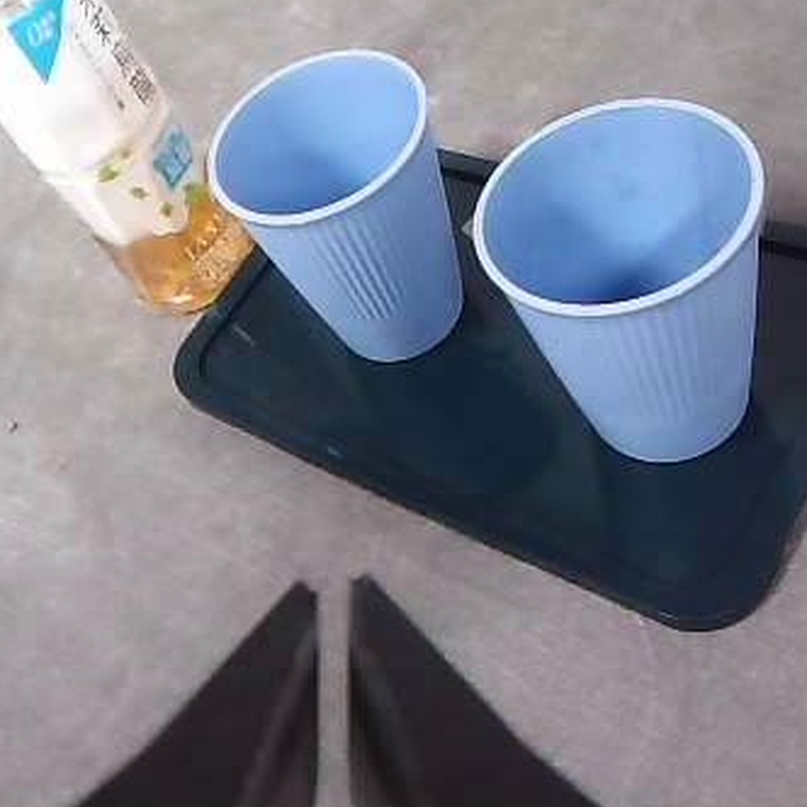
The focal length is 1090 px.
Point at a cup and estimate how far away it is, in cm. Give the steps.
Pixel: (618, 222)
Opposite edges: (603, 438), (624, 101)
Size in the image = sqrt((624 - 603)^2 + (438 - 101)^2) = 338 px
True size ≈ 11.4 cm
Distance from the camera = focal length * true size / size in the image = 1090 * 11.4 / 338 = 36.8 cm
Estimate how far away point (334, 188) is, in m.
0.446
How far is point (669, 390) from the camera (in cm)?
33.7
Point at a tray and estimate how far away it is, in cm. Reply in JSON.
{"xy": [463, 431], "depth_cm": 42.5}
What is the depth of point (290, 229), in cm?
37.4
